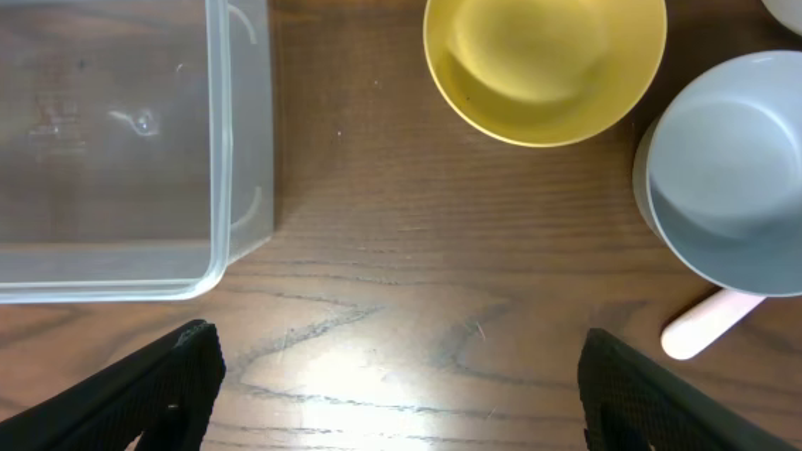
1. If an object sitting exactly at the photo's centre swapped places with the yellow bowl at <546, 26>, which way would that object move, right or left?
right
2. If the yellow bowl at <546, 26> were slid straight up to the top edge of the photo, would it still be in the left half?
no
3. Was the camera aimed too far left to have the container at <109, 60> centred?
no
